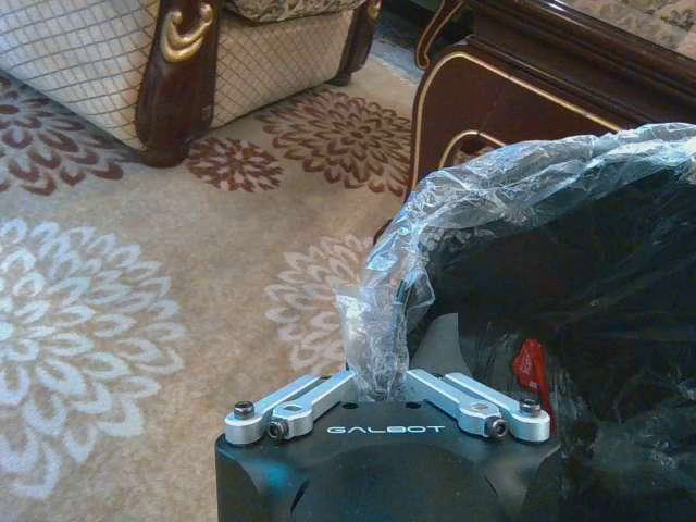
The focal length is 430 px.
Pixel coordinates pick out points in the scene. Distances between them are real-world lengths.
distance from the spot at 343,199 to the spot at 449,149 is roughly 34.1 centimetres
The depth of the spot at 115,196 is 79.8 centimetres.
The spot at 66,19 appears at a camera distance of 71.9 centimetres.
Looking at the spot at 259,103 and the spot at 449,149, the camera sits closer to the spot at 449,149.
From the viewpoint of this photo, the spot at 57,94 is 80.0 centimetres away.
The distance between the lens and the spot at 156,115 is 77.2 centimetres.
